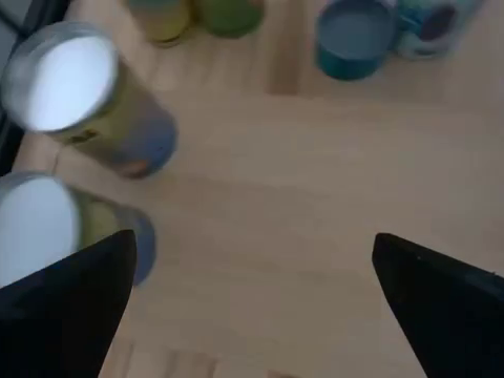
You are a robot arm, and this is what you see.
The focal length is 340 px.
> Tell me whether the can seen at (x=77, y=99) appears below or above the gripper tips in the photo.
above
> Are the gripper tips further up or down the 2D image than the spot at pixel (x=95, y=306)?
up
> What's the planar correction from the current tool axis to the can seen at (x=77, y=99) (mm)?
left by 93 millimetres, then up by 41 millimetres
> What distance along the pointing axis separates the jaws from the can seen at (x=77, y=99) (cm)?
8.9 centimetres
